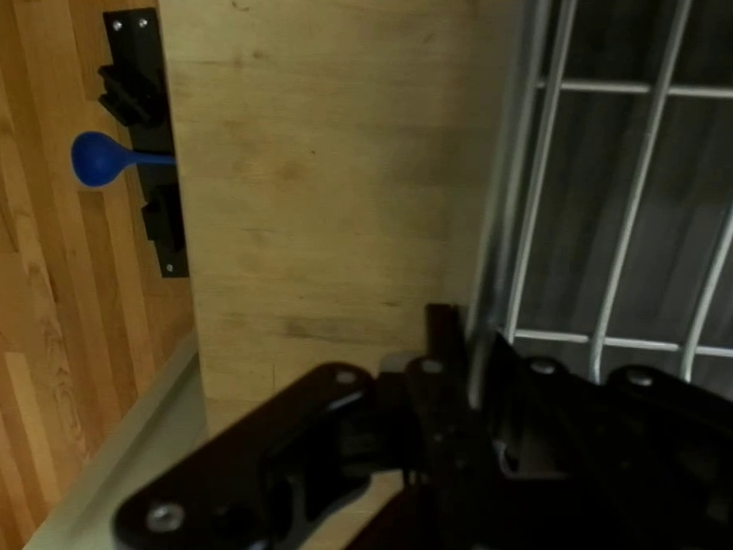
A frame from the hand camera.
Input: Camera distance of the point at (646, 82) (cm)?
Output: It's about 18.8 cm away.
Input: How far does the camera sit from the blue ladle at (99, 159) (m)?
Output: Estimated at 0.869 m.
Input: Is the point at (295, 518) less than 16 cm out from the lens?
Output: Yes
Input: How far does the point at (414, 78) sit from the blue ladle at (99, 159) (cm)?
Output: Looks like 77.4 cm.
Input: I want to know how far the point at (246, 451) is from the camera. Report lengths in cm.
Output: Approximately 9.7 cm.
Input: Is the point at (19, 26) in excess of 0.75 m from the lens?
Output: Yes
